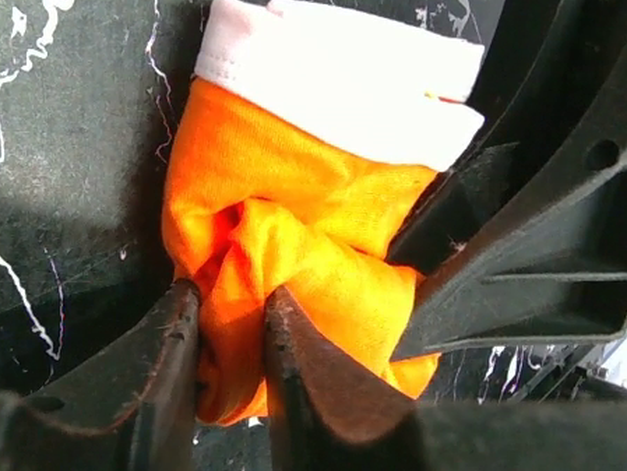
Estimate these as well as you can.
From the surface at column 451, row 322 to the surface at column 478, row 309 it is 0.4 in.
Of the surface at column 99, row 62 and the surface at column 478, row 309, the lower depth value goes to the surface at column 99, row 62.
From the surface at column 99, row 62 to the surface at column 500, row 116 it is 5.0 in.
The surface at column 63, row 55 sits 4.4 in from the camera.
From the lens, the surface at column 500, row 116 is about 7.6 in away.
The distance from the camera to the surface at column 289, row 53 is 5.0 in.
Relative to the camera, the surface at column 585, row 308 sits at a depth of 7.7 in.
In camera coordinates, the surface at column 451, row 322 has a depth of 7.0 in.
